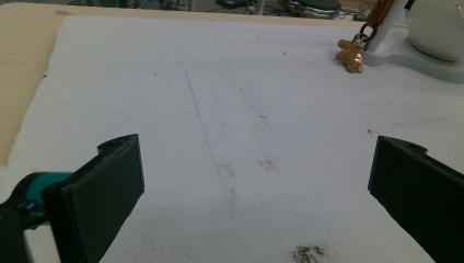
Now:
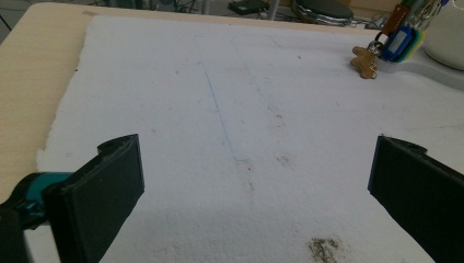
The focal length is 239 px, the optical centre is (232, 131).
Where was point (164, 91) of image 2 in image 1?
[141, 95]
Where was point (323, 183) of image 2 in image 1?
[308, 186]
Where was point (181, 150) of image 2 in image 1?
[157, 158]
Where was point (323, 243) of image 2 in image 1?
[308, 251]
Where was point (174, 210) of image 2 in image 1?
[149, 225]
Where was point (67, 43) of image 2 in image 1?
[37, 46]
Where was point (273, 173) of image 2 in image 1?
[255, 178]
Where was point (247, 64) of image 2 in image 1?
[230, 62]
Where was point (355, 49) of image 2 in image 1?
[340, 43]
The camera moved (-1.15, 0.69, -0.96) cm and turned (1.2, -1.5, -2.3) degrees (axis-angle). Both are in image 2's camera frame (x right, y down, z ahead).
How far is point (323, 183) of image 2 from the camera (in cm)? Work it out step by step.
In image 1: (308, 186)
Lens distortion: small
With the camera's turn undone = (308, 186) rotated by (-1.2, 1.5, 2.3) degrees = (313, 195)
Parallax in y = 195 - 183 = 12 px
Pixels from centre = 195 - 131 = 64 px
Depth = (focal length * move down - pixels from centre * move ahead) / parallax = (239 * 0.69 - 64 * (-0.96)) / 12 = (164.91 - (-61.44)) / 12 = 226.35 / 12 = 18.9 cm
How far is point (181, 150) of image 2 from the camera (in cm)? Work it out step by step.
In image 1: (157, 158)
Lens distortion: small
With the camera's turn undone = (157, 158) rotated by (-1.2, 1.5, 2.3) degrees = (163, 160)
Parallax in x = 163 - 181 = -18 px
Pixels from centre = 163 - 232 = -69 px
Depth = (focal length * move right - pixels from centre * move ahead) / parallax = (239 * (-1.15) - (-69) * (-0.96)) / (-18) = (-274.85 - 66.24) / (-18) = -341.09 / (-18) = 18.9 cm
